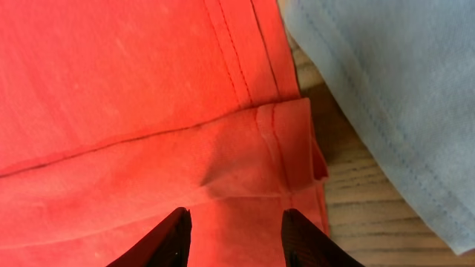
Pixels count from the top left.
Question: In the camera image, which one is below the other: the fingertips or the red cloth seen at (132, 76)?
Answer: The fingertips.

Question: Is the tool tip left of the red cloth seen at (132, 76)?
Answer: Nope.

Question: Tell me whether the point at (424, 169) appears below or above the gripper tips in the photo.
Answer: Above.

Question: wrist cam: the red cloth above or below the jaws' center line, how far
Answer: Up: 46 mm.

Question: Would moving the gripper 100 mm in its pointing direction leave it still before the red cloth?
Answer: Nope.

